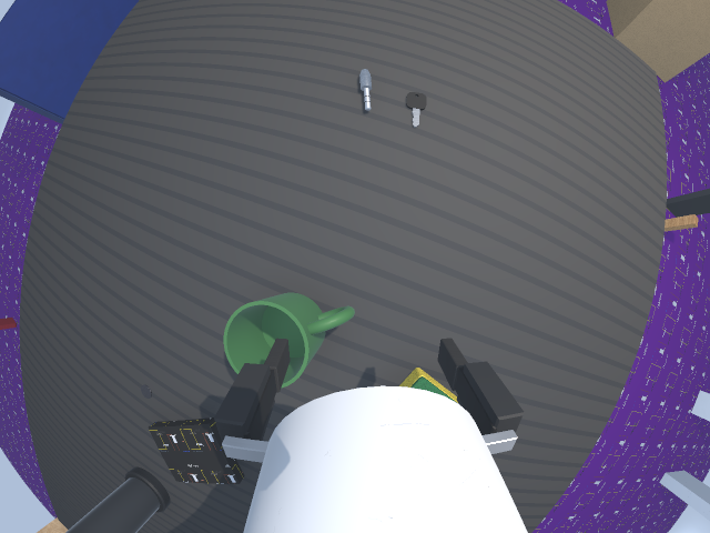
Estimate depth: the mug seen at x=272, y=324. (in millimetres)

Close to 299 millimetres.

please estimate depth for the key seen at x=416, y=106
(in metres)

Approximately 0.294 metres.

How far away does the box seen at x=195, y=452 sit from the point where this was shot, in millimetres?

The depth is 288 millimetres.

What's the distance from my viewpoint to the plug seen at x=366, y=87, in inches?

Maybe 11.5 inches.

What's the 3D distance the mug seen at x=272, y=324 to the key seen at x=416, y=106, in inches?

About 11.4 inches, straight-line.

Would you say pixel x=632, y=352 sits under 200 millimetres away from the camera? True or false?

false

